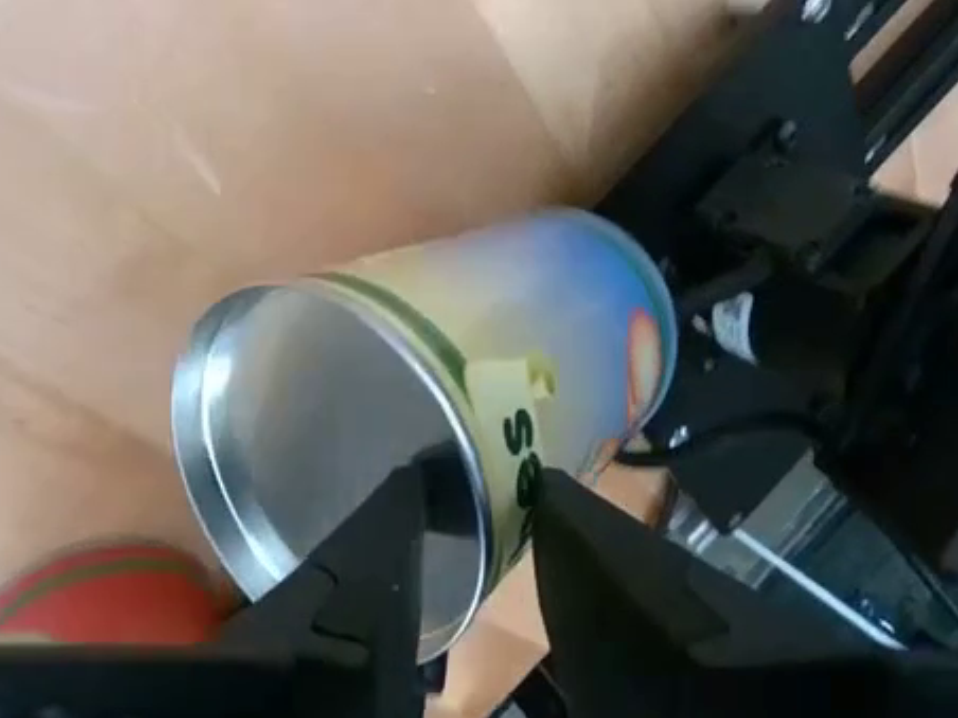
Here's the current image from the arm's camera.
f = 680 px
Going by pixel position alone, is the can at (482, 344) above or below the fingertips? above
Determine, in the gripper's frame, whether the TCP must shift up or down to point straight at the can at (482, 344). up
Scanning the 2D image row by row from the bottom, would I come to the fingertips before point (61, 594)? no
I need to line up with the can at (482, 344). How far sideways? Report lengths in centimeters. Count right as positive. -0.1
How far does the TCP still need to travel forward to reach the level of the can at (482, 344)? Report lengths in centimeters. 0.5
